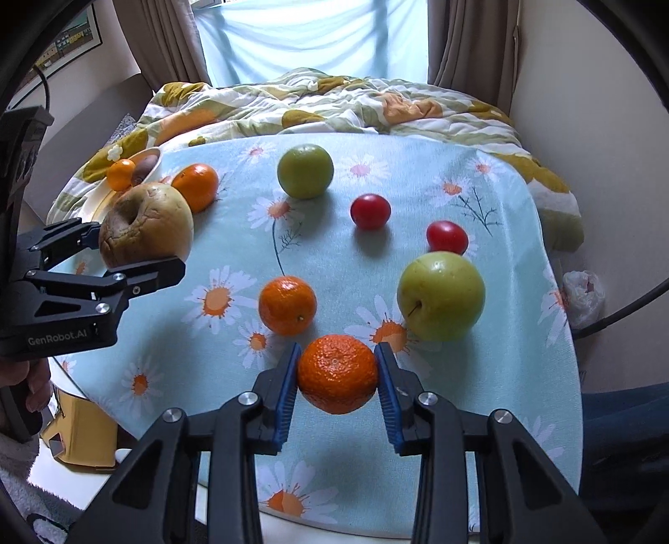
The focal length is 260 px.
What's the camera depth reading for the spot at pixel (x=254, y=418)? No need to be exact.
Somewhere near 71mm.
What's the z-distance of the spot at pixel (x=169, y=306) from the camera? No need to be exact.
About 191mm from the camera.
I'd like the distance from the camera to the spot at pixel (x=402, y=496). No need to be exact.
It's 110mm away.
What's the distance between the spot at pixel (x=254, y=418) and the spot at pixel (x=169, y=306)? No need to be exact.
I get 171mm.
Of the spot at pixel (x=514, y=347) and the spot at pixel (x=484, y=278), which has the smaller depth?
Should be the spot at pixel (x=514, y=347).
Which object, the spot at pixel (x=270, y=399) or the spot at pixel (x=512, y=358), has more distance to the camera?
The spot at pixel (x=512, y=358) is the more distant one.
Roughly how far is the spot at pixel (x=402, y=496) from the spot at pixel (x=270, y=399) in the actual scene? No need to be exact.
The distance is about 112mm.
